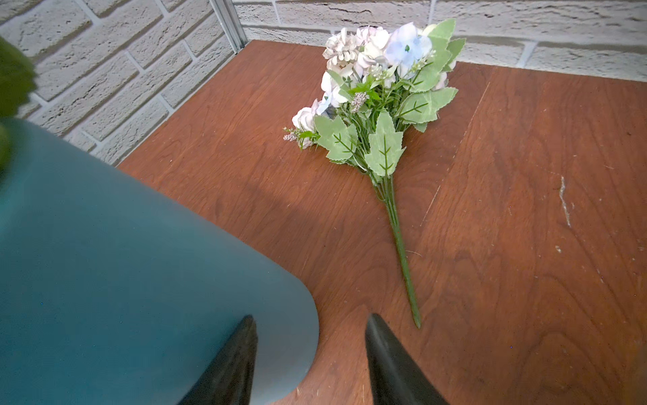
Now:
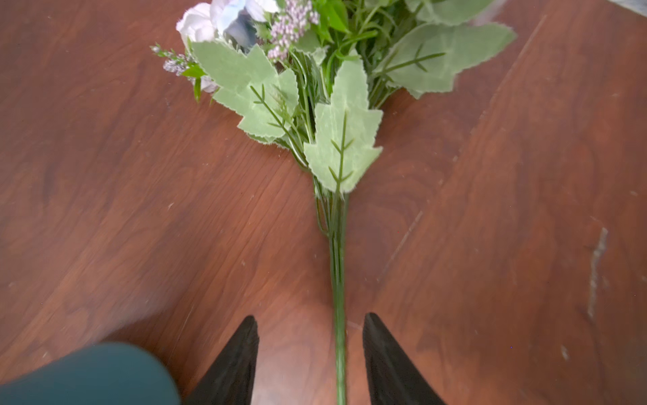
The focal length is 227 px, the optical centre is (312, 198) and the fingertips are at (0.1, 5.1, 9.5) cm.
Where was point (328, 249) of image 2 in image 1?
[386, 209]
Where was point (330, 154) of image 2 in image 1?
[378, 157]
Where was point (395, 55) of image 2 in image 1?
[403, 107]
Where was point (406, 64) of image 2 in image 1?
[410, 111]
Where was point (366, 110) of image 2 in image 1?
[394, 132]
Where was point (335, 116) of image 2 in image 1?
[378, 138]
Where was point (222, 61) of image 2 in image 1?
[323, 124]
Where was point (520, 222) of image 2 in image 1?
[504, 182]
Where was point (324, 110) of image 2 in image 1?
[372, 137]
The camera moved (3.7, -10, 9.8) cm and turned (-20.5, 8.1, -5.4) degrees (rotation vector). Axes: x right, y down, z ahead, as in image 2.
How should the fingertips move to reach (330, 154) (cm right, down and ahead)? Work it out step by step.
Match in image 1: (378, 157)
Lens distortion: small
With the camera's turn undone = (378, 157) rotated by (20.5, -8.1, 5.4) degrees = (359, 72)
Disparity in y = 72 − 154 = -82 px
Pixels from centre = 72 − 198 = -126 px
Depth = (focal length × move down − pixels from centre × move ahead) ÷ disparity = (227 × (-10) − (-126) × 9.8) ÷ (-82) = (-2270 − (-1234.8)) ÷ (-82) = -1035.2 ÷ (-82) = 12.6 cm
Right of the camera ≈ 1.0 cm
Down from the camera ≈ -2.3 cm
From the fingertips = (right, down, depth) − fingertips = (1.0, -2.3, 12.6) − (0.1, 5.1, 9.5) = (0.9, -7.4, 3.1) cm
Between the fingers? no
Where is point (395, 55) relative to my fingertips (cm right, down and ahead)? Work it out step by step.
Match in image 1: (403, 107)
Lens distortion: small, but non-square pixels can throw off triangulation
Depth ≈ 11.9 cm
Right of the camera ≈ 4.4 cm
Down from the camera ≈ -7.0 cm
From the fingertips = (right, down, depth) − fingertips = (4.4, -7.0, 11.9) − (0.1, 5.1, 9.5) = (4.3, -12.1, 2.4) cm
Between the fingers? no
